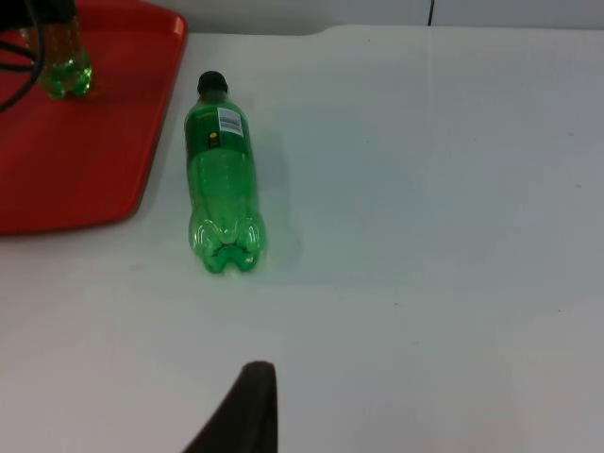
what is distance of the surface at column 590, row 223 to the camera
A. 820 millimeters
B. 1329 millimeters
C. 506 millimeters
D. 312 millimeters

C. 506 millimeters

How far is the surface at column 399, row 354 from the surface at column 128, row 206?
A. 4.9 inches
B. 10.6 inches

B. 10.6 inches

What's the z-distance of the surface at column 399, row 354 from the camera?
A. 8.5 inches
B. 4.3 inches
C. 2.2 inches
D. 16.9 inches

D. 16.9 inches

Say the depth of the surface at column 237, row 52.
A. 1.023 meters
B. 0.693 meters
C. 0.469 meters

B. 0.693 meters

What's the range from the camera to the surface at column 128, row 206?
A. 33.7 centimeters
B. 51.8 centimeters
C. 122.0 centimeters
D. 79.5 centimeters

B. 51.8 centimeters

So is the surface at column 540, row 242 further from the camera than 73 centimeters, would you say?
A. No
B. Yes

A. No

